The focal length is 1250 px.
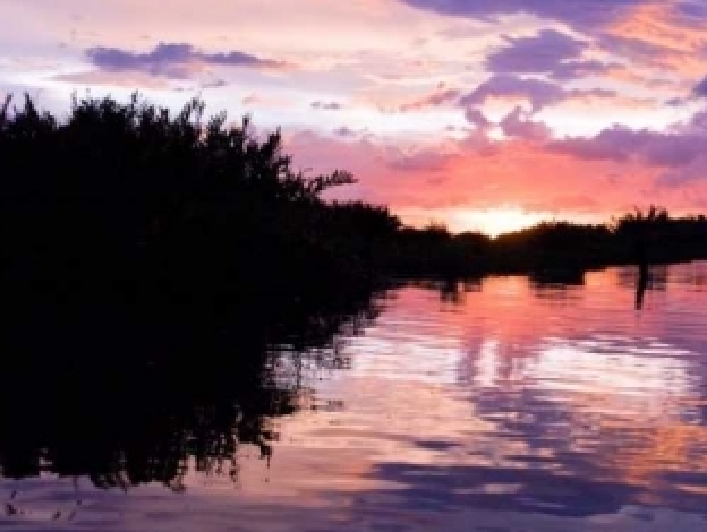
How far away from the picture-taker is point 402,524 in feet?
27.0

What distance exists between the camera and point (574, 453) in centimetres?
1101

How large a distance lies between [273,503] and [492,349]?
12.3m

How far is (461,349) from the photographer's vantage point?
20.6 m

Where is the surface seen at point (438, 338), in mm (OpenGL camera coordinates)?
(1567, -1322, -22830)

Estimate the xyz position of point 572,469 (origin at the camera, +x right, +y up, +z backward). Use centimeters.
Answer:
(180, -167, -1025)

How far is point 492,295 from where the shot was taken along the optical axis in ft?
130

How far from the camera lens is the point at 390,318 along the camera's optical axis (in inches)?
1113

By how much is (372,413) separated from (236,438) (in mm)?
2310

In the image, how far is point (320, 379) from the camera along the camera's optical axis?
53.2 ft

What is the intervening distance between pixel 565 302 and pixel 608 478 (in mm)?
27157

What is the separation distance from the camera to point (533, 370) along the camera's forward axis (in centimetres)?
1778

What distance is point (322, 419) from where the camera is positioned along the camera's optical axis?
12700 mm

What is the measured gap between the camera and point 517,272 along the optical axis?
212 feet

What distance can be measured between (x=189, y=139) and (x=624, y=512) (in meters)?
20.7

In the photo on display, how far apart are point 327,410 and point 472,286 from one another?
3391 cm

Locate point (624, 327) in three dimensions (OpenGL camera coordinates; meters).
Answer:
(5.86, -1.33, -26.78)
